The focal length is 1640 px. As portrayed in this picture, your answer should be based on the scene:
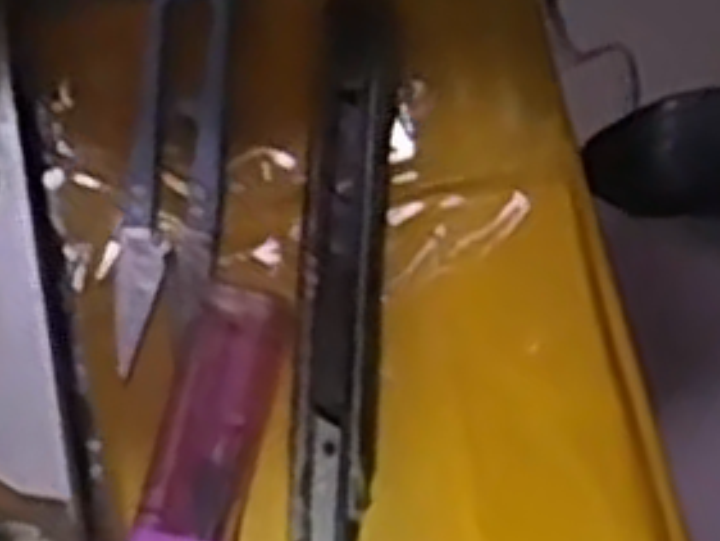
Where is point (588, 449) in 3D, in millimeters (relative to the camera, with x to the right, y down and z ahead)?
(53, 42, 381)

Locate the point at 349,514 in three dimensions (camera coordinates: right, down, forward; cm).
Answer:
(-0.2, 5.5, 37.8)

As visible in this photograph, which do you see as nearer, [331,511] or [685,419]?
[331,511]

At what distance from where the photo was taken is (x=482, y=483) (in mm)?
380

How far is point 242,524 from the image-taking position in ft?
1.250

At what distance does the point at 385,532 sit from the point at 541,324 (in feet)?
0.198

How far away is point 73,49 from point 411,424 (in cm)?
12.4

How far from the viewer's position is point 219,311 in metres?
0.385

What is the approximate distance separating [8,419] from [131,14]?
0.339 ft

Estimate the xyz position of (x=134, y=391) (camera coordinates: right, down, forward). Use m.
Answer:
(-0.052, 0.028, 0.393)

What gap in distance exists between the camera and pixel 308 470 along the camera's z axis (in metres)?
0.378

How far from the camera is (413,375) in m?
0.385

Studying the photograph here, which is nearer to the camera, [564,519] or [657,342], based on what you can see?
[564,519]

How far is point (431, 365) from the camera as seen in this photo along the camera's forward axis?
15.16 inches

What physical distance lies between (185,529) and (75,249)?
7.2 centimetres

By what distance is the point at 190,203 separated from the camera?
40.0 centimetres

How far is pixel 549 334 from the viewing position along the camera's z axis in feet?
1.268

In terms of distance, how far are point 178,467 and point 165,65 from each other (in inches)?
3.88

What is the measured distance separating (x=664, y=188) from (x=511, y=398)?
0.680ft

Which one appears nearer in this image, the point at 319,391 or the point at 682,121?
the point at 319,391

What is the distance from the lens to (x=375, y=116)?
0.395 meters
